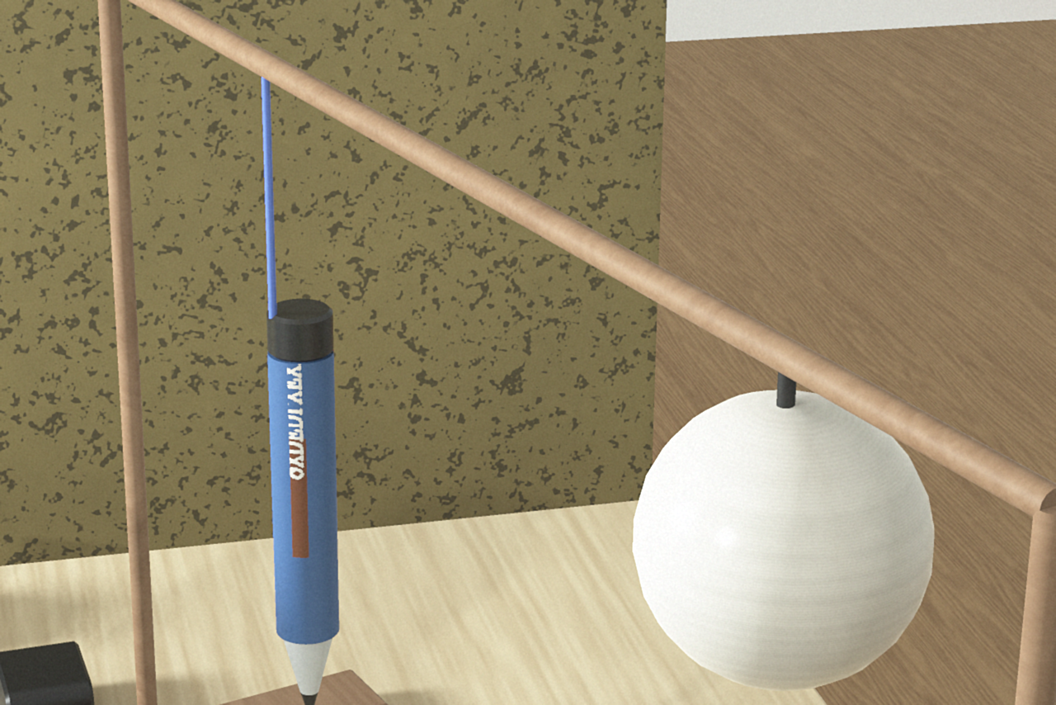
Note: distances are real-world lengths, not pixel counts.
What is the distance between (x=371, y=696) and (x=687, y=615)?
1.309 ft

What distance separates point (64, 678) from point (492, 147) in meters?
0.29

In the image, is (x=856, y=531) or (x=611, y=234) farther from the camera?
(x=611, y=234)

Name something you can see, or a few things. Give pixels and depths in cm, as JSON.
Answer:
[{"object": "ball", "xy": [783, 541], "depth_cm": 42.7}]

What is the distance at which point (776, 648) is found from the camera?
434 mm

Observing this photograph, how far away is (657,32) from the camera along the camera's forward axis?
3.262ft

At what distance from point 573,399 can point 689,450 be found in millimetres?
603

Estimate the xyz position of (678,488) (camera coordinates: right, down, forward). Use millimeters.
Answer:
(27, 24, 439)

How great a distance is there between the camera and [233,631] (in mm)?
889

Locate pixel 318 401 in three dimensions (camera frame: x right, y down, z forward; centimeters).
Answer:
(-5.4, 1.3, 64.6)

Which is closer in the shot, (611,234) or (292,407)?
(292,407)

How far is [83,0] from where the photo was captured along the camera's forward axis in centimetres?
93.2

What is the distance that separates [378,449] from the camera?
1031 millimetres

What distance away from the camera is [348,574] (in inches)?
36.67

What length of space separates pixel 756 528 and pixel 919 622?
250.7 centimetres

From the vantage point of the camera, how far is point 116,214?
0.72 meters

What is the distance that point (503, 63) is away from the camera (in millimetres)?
983

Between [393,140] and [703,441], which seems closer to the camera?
[703,441]
